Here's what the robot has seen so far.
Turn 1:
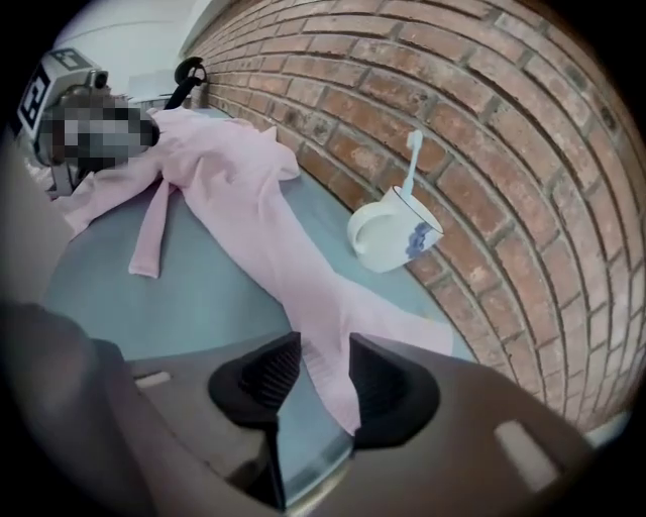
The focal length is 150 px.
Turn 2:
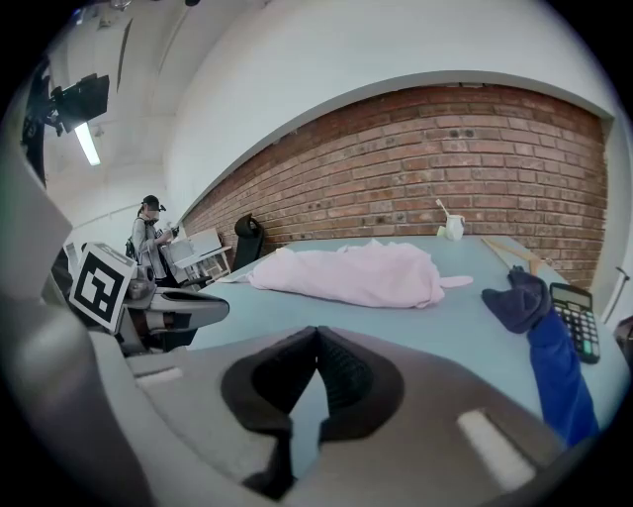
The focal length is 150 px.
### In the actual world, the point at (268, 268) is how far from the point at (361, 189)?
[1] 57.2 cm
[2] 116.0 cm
1

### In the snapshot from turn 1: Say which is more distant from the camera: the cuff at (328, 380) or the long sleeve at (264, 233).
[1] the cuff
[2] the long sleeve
2

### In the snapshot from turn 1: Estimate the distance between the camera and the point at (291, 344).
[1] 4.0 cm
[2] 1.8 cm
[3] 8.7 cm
3

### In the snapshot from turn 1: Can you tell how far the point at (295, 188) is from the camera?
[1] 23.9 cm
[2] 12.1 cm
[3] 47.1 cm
1

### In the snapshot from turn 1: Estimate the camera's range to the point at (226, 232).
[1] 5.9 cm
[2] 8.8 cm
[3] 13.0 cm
3

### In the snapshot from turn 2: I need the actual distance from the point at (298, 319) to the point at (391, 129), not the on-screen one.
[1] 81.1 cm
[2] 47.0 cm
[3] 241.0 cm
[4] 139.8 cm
1

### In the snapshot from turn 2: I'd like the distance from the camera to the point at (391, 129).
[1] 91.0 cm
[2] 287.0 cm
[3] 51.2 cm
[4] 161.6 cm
3

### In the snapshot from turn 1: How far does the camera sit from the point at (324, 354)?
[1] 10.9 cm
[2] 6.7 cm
1

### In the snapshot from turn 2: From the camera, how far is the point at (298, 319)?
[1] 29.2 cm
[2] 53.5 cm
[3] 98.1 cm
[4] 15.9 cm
1

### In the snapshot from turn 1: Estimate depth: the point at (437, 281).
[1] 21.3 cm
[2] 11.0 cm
1

